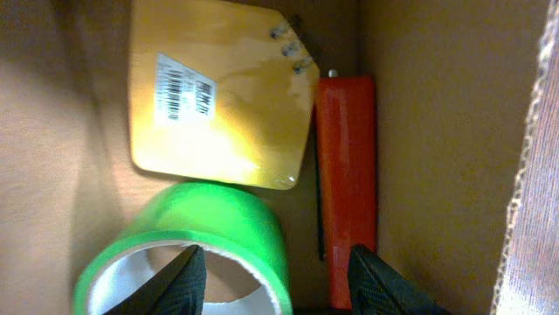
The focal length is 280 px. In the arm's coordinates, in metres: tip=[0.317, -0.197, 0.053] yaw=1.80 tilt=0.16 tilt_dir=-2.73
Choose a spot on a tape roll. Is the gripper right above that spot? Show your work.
Tape roll: pixel (210, 215)
Going straight down, the gripper lands at: (281, 188)
Offset right in the image ≈ -0.028 m
Offset up in the image ≈ 0.001 m
Image right, in the arm's axes = (cos(yaw), sin(yaw)) = (cos(1.80), sin(1.80)) = (-0.227, 0.974)
Image up, in the arm's axes = (-sin(yaw), cos(yaw)) = (-0.974, -0.227)
Move = offset right × image right + offset up × image up = -0.028 × (-0.227, 0.974) + 0.001 × (-0.974, -0.227) = (0.005, -0.027) m
Target = tip + move = (0.317, -0.197) + (0.005, -0.027) = (0.322, -0.224) m
Length of the move = √(0.005² + (-0.027)²) = 0.027 m
Lined up (within 0.02 m)? 0.027 ≥ 0.02, so no
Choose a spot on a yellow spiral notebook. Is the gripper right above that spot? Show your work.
Yellow spiral notebook: pixel (224, 69)
Going straight down, the gripper lands at: (281, 188)
Offset right in the image ≈ -0.025 m
Offset up in the image ≈ 0.060 m
Image right, in the arm's axes = (cos(yaw), sin(yaw)) = (cos(1.80), sin(1.80)) = (-0.227, 0.974)
Image up, in the arm's axes = (-sin(yaw), cos(yaw)) = (-0.974, -0.227)
Move = offset right × image right + offset up × image up = -0.025 × (-0.227, 0.974) + 0.060 × (-0.974, -0.227) = (-0.053, -0.038) m
Target = tip + move = (0.317, -0.197) + (-0.053, -0.038) = (0.264, -0.235) m
Length of the move = √((-0.053)² + (-0.038)²) = 0.065 m
Lined up (within 0.02 m)? 0.065 ≥ 0.02, so no
